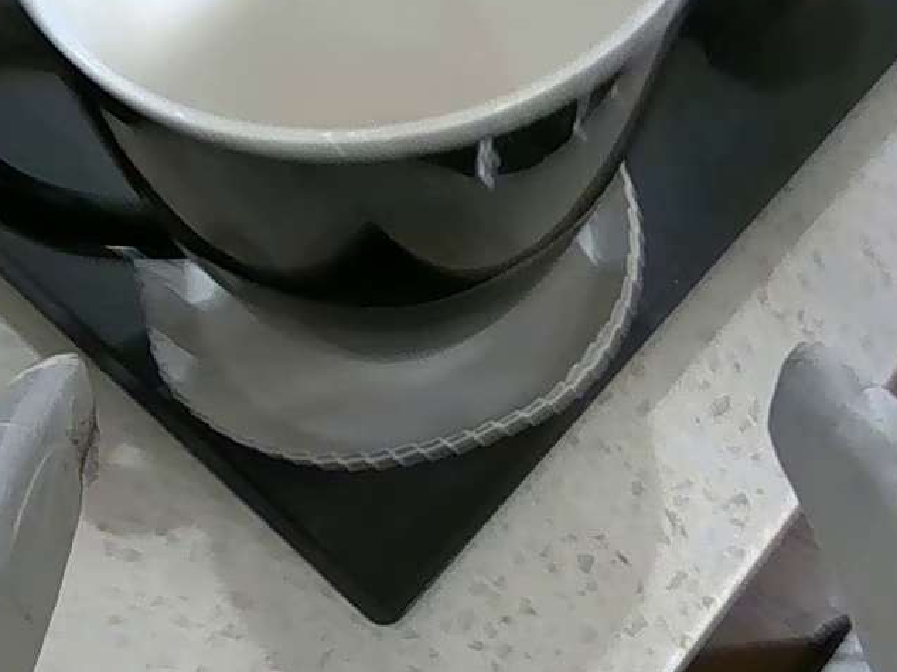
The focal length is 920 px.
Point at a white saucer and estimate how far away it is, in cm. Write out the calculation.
Location: (371, 392)
Endpoints: (168, 383), (639, 293)
Size in pixels = √((639 - 168)² + (383 - 293)²) = 480 px
True size ≈ 9.9 cm
Distance = focal length × true size / size in pixels = 920 × 9.9 / 480 = 19.0 cm
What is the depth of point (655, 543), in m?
0.187
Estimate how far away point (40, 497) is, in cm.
10.9
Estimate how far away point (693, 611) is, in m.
0.182
